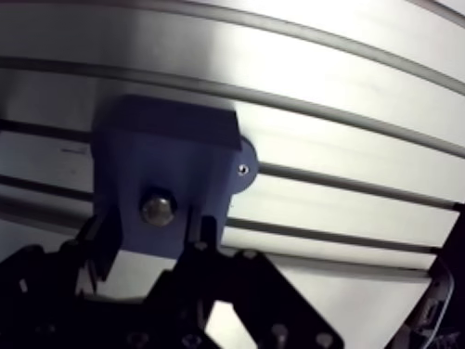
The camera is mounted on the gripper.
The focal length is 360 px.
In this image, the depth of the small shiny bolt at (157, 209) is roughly 17.8 centimeters.
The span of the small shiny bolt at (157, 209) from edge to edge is 1.7 centimeters.
